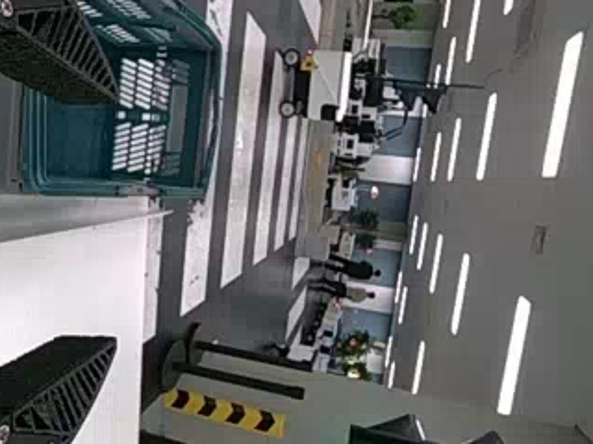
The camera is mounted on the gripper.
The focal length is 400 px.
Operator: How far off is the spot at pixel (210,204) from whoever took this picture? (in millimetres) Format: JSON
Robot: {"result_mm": 2889}
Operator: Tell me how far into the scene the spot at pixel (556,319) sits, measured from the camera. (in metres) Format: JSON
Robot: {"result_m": 3.327}
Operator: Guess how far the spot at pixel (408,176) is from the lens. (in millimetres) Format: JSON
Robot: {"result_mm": 13948}
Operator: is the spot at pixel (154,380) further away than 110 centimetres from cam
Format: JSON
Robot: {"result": true}
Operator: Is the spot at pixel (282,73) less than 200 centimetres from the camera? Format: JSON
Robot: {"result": false}
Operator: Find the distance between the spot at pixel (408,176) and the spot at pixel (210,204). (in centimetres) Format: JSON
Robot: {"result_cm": 1199.0}
